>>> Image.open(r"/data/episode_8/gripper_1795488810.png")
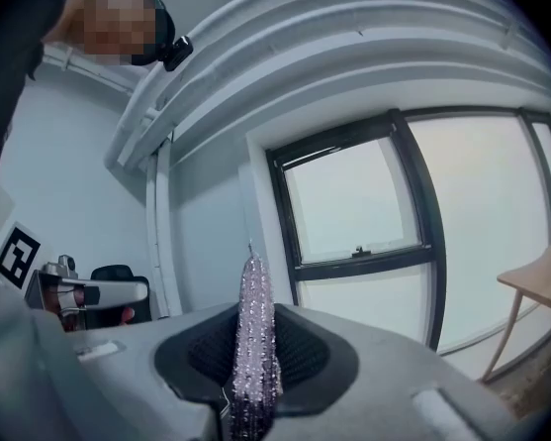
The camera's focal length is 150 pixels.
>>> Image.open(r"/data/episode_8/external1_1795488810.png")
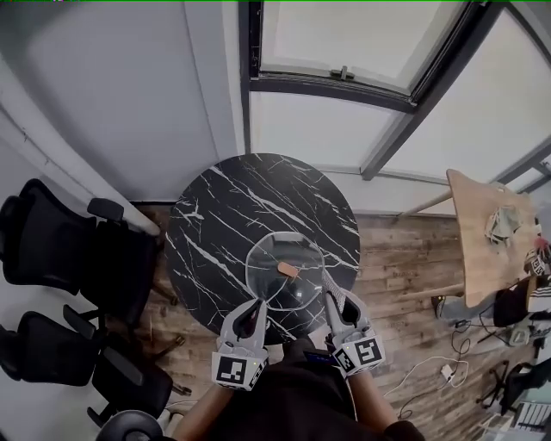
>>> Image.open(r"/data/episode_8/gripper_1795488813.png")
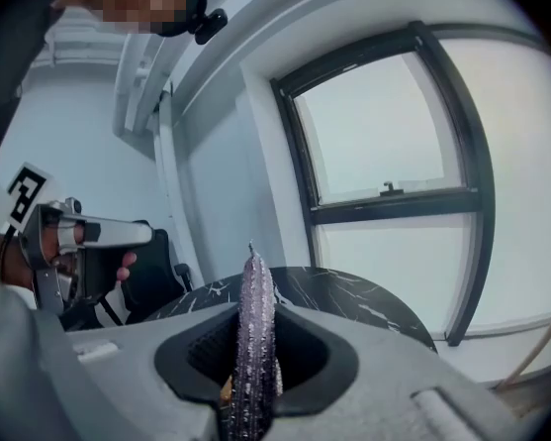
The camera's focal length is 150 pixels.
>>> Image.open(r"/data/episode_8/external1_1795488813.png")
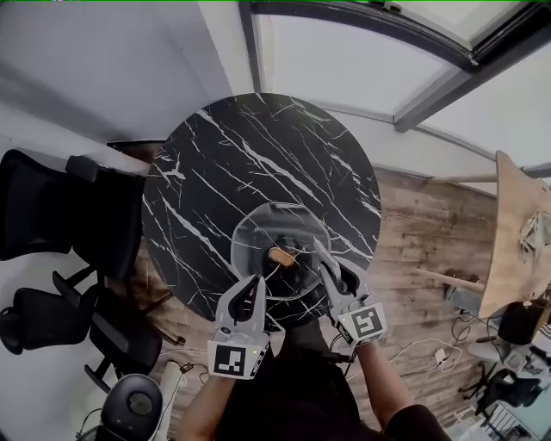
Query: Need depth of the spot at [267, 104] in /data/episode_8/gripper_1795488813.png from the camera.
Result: 703 mm
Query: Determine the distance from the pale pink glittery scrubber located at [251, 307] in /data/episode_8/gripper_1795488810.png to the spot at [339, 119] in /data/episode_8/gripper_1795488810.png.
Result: 1121 mm
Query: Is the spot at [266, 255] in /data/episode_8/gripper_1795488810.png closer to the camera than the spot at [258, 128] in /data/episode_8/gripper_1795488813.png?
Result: No
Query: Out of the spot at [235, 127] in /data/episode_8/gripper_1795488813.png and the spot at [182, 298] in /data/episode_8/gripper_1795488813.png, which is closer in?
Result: The spot at [182, 298] in /data/episode_8/gripper_1795488813.png
